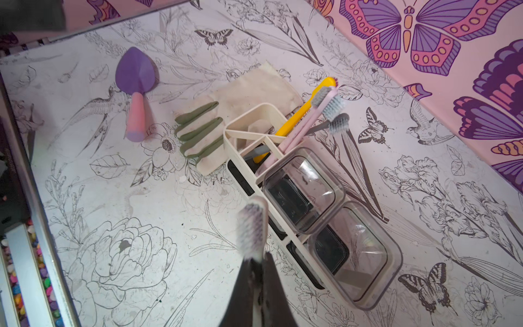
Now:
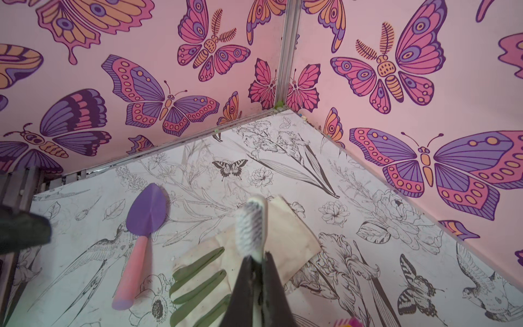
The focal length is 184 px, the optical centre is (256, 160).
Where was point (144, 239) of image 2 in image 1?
[139, 95]
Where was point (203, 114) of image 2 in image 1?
out of view
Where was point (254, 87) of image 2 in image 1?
out of view
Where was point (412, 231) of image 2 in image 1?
[380, 91]
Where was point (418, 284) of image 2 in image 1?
[376, 126]
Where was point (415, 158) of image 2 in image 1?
[399, 21]
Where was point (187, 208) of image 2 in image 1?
[176, 73]
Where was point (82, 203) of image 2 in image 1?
[59, 68]
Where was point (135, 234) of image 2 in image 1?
[129, 93]
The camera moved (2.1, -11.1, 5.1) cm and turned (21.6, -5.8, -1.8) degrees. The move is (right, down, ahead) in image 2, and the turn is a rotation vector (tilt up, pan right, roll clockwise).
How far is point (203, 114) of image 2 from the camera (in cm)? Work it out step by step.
Same point in image 1: out of view, so can't triangulate
Depth by eye ≈ 59.0 cm
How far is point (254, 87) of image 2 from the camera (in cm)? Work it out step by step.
Same point in image 1: out of view, so can't triangulate
Depth by eye ≈ 63.3 cm
